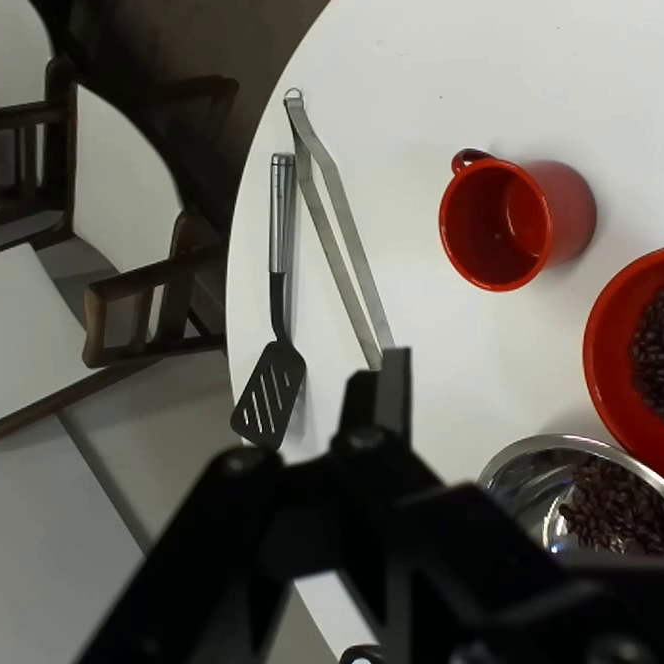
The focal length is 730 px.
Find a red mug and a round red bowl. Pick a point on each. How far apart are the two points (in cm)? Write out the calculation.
Red mug: pixel (519, 207), depth ≈ 57.9 cm
Round red bowl: pixel (656, 442), depth ≈ 53.3 cm
Offset in the image plane ≈ 20.0 cm
Depth offset = 57.9 − 53.3 = 4.6 cm
Distance = √(offset in the image plane² + depth offset²) = √(20.0² + 4.6²) = 20.5 cm
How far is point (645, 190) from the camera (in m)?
0.517
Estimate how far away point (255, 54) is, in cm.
200.2
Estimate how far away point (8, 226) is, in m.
1.975
